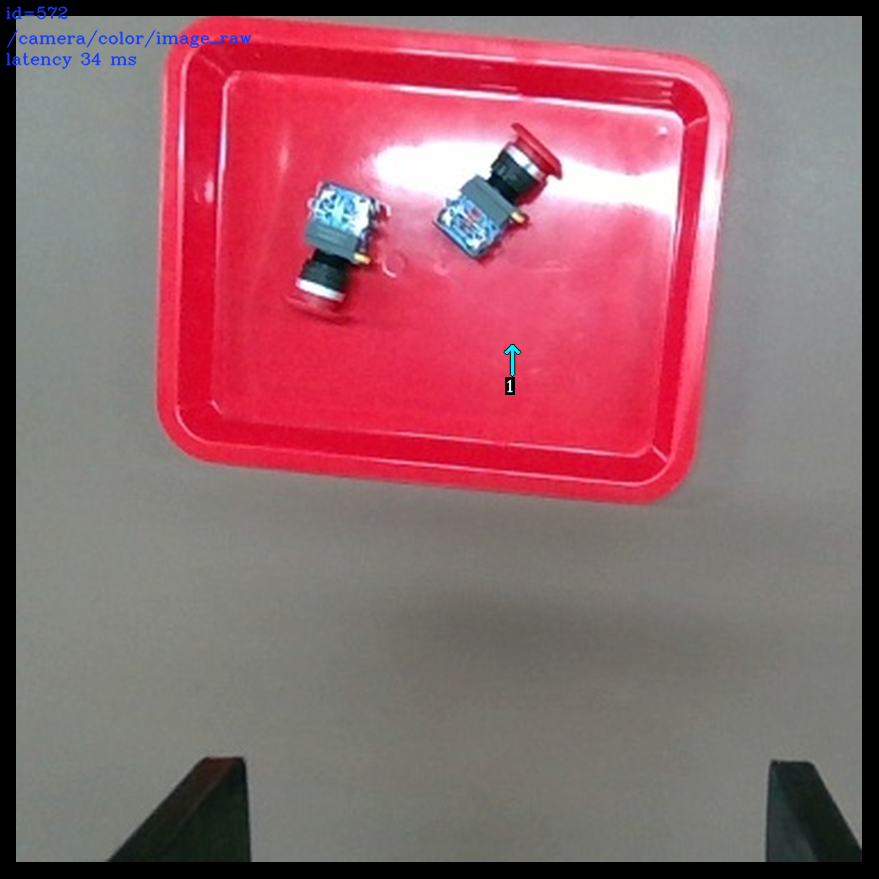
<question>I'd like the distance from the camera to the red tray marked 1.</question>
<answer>Close to 55.8 cm.</answer>
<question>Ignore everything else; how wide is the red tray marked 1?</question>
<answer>About 33.2 cm.</answer>
